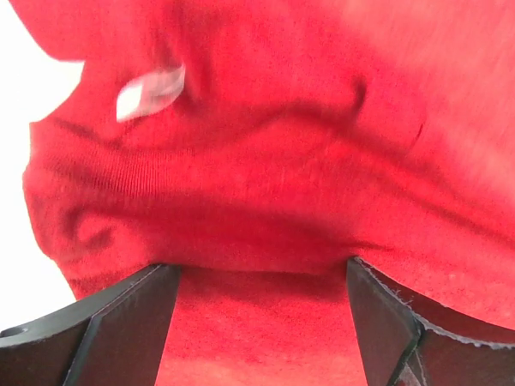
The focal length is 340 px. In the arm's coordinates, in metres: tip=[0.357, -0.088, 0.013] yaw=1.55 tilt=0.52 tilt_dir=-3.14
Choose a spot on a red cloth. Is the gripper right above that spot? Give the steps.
Red cloth: pixel (375, 130)
Where the gripper would land: (261, 263)
Gap right in the image ≈ 0.043 m
Gap up in the image ≈ 0.059 m
Image right, in the arm's axes = (cos(yaw), sin(yaw)) = (cos(1.55), sin(1.55)) = (0.021, 1.000)
Image up, in the arm's axes = (-sin(yaw), cos(yaw)) = (-1.000, 0.021)
Move = gap right × image right + gap up × image up = 0.043 × (0.021, 1.000) + 0.059 × (-1.000, 0.021) = (-0.058, 0.044) m
Target = tip + move = (0.357, -0.088) + (-0.058, 0.044) = (0.299, -0.044) m
Length of the move = √((-0.058)² + 0.044²) = 0.073 m
Lined up (within 0.02 m)? 0.073 ≥ 0.02, so no
